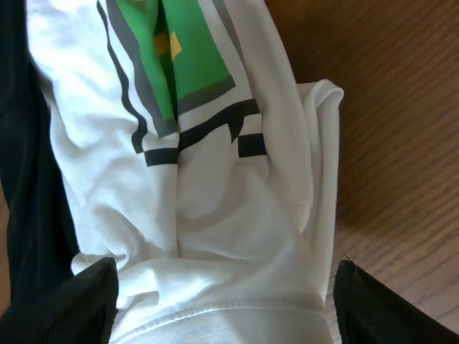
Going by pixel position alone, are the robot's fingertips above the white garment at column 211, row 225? no
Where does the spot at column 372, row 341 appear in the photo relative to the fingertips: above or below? below
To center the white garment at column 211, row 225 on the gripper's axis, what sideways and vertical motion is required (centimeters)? 0.6 cm to the left, 0.2 cm up
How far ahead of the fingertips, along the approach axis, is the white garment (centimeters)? around 2.9 cm
